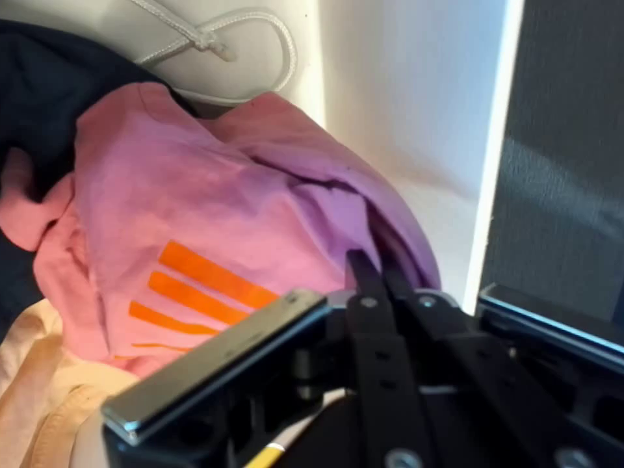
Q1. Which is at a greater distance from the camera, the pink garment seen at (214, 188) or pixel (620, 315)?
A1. Pixel (620, 315).

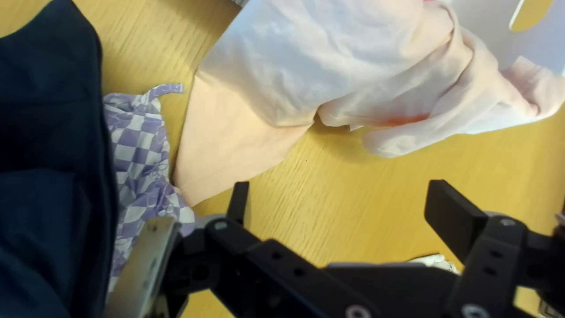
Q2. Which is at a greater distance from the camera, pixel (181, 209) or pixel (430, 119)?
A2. Pixel (181, 209).

